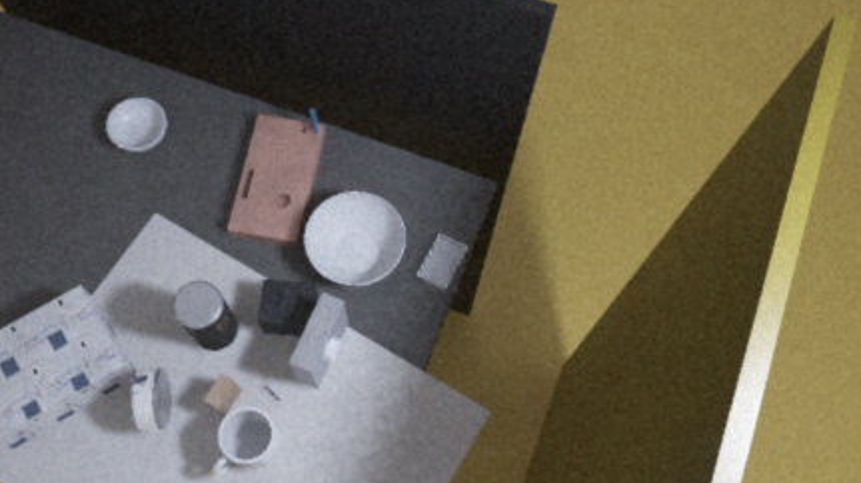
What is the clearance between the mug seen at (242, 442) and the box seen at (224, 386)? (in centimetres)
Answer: 2.2
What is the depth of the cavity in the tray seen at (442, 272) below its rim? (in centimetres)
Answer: 0.8
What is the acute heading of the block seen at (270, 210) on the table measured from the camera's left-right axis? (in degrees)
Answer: 80
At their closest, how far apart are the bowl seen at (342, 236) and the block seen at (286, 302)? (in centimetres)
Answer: 1.6
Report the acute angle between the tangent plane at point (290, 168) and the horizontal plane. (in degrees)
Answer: 0
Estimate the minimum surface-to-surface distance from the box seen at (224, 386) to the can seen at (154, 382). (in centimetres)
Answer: 5.5
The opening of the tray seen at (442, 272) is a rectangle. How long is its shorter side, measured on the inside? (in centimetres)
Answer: 4.2
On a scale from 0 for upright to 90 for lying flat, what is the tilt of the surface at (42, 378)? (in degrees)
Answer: 90
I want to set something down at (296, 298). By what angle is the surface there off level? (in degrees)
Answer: 0
